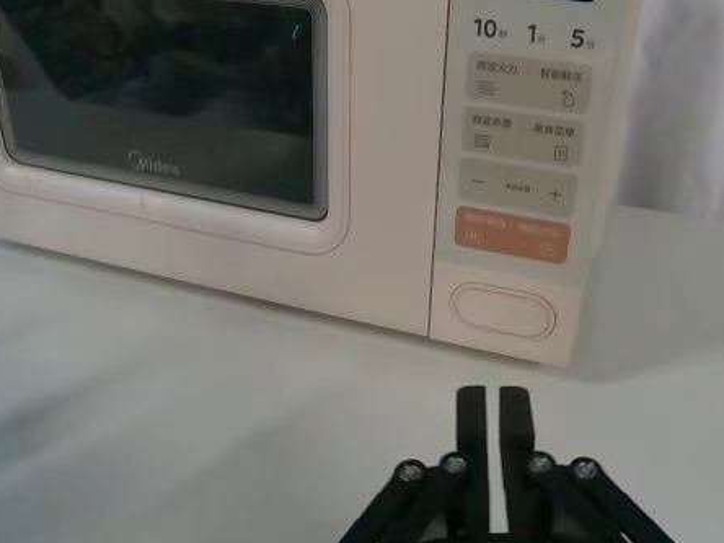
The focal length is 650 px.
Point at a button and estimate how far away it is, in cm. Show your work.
Pixel: (491, 309)
Endpoints: (450, 300), (555, 321)
Apparent size = sqrt((555 - 450)^2 + (321 - 300)^2) = 107 px
Physical size ≈ 5.8 cm
Distance from the camera = focal length * physical size / apparent size = 650 * 5.8 / 107 = 35.2 cm
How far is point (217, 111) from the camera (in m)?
0.353
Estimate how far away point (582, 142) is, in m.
0.301
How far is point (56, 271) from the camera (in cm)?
41.7
